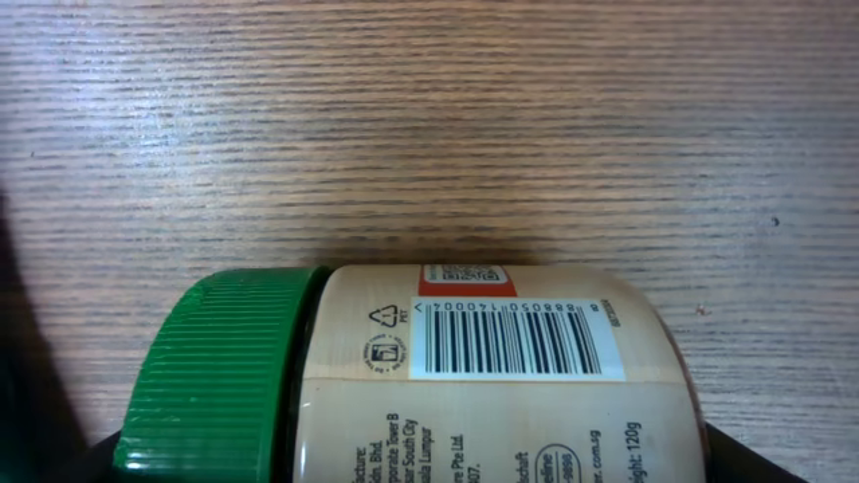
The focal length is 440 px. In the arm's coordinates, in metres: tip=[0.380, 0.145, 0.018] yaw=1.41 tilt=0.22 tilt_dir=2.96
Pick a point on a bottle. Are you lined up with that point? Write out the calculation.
Bottle: pixel (443, 383)
Where the gripper would land: (424, 344)
Offset right in the picture ≈ 0.002 m
Offset up in the picture ≈ 0.024 m (as if seen from straight overhead; perspective puts the point's pixel below the landing spot)
Picture right, in the arm's axes = (cos(yaw), sin(yaw)) = (cos(1.41), sin(1.41)) = (0.160, 0.987)
Picture up, in the arm's axes = (-sin(yaw), cos(yaw)) = (-0.987, 0.160)
Move = offset right * picture right + offset up * picture up = 0.002 * (0.160, 0.987) + 0.024 * (-0.987, 0.160) = (-0.023, 0.006) m
Target = tip + move = (0.380, 0.145) + (-0.023, 0.006) = (0.357, 0.151) m
Distance to move = sqrt((-0.023)^2 + 0.006^2) = 0.024 m
Lined up (within 0.02 m)? 0.024 >= 0.02, so no
